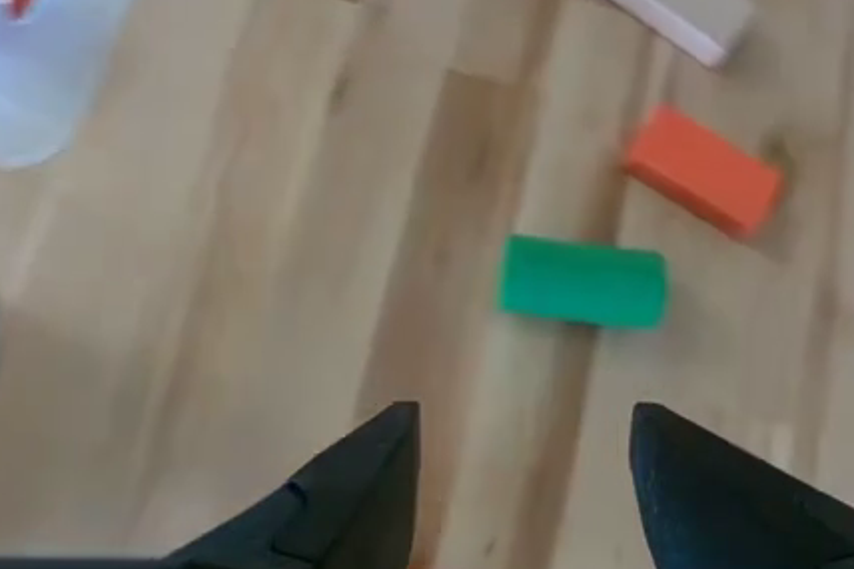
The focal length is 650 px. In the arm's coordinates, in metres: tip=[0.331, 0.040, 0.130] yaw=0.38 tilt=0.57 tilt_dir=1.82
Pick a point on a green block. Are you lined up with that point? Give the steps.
Green block: at (585, 282)
Where the gripper would land: (474, 450)
Error right in the image ≈ 0.040 m
Error up in the image ≈ 0.062 m
Image right, in the arm's axes = (cos(yaw), sin(yaw)) = (cos(0.38), sin(0.38)) = (0.929, 0.371)
Image up, in the arm's axes = (-sin(yaw), cos(yaw)) = (-0.371, 0.929)
Move = error right × image right + error up × image up = 0.040 × (0.929, 0.371) + 0.062 × (-0.371, 0.929) = (0.014, 0.072) m
Target = tip + move = (0.331, 0.040) + (0.014, 0.072) = (0.345, 0.112) m
Distance to move = √(0.014² + 0.072²) = 0.073 m
Lined up (within 0.02 m)? 0.073 ≥ 0.02, so no
